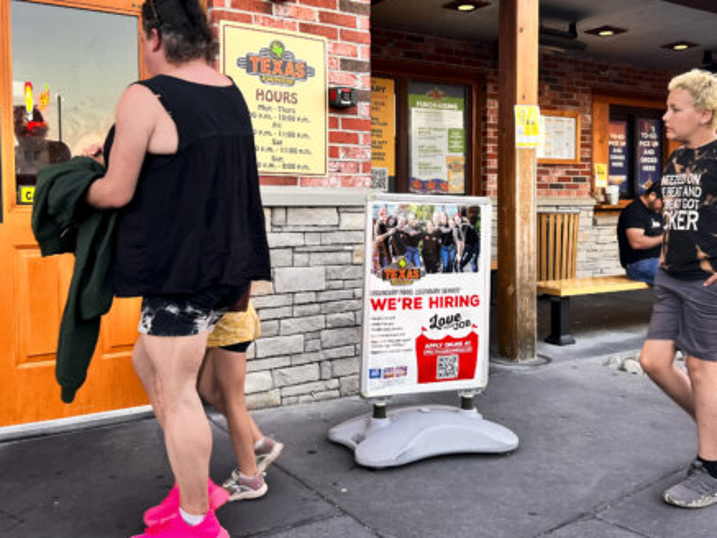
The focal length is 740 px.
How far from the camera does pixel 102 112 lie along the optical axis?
3818mm

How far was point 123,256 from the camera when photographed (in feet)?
7.63

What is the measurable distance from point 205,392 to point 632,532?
5.41 feet

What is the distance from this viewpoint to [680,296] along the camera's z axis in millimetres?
2881

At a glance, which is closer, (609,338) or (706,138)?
(706,138)

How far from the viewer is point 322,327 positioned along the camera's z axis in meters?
4.28

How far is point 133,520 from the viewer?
9.06 ft

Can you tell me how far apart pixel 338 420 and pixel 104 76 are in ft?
7.04

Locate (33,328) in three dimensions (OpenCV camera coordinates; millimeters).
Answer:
(-1576, 290, 3706)

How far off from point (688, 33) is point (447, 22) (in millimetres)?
2841

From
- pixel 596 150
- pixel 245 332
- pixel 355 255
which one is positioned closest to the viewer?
pixel 245 332

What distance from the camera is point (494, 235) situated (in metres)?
8.57

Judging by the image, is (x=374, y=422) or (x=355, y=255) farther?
(x=355, y=255)

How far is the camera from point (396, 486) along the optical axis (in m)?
3.05

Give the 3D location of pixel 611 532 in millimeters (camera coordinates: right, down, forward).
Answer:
(898, 937, 2585)

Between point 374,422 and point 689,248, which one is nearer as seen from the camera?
point 689,248

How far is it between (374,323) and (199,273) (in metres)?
1.27

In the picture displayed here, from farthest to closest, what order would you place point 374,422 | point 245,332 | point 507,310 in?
point 507,310
point 374,422
point 245,332

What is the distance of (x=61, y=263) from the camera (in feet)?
12.3

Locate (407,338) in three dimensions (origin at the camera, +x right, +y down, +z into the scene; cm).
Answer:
(23, 33, 349)

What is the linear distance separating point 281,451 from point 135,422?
97 centimetres

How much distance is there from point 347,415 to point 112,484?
4.36ft

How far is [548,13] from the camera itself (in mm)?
7347
